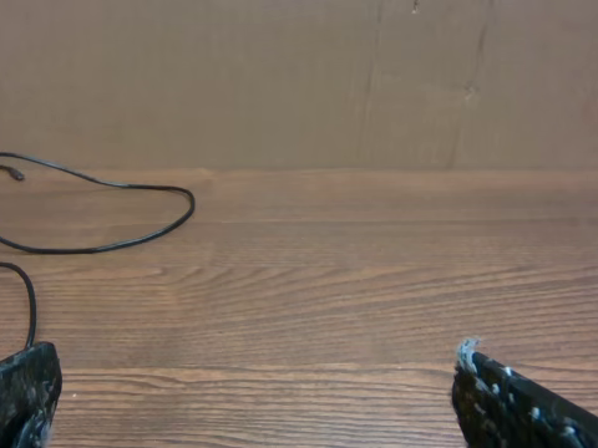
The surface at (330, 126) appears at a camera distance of 598 mm.
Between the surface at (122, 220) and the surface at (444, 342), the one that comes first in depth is the surface at (444, 342).
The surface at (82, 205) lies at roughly 489 mm from the camera.
